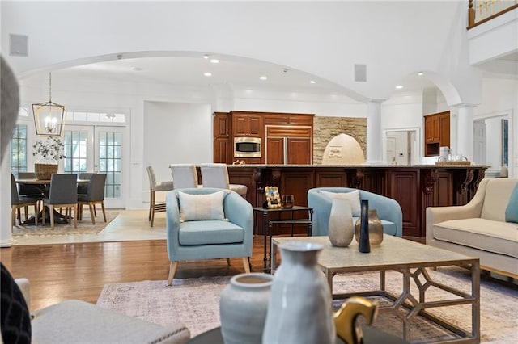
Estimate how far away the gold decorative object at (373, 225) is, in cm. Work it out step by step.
Edge pixels: (371, 209), (371, 246)
Real span ≈ 24.7 cm
Span in pixels = 246 − 209 = 37 px
Focal length ≈ 380 px
Distance = focal length × real span ÷ span in pixels = 380 × 24.7 ÷ 37 = 253.7 cm
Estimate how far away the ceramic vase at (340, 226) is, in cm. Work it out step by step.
Edge pixels: (341, 198), (340, 247)
Real span ≈ 32.0 cm
Span in pixels = √((341 − 340)² + (247 − 198)²) = 49 px
Distance = focal length × real span ÷ span in pixels = 380 × 32.0 ÷ 49 = 248.2 cm
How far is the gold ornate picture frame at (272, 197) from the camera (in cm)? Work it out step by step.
Edge pixels: (271, 186), (274, 209)
Real span ≈ 23.7 cm
Span in pixels = √((274 − 271)² + (209 − 186)²) = 23 px
Distance = focal length × real span ÷ span in pixels = 380 × 23.7 ÷ 23 = 391.6 cm
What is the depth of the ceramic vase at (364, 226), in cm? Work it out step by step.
Edge pixels: (364, 199), (364, 253)
Real span ≈ 33.2 cm
Span in pixels = 253 − 199 = 54 px
Distance = focal length × real span ÷ span in pixels = 380 × 33.2 ÷ 54 = 233.6 cm
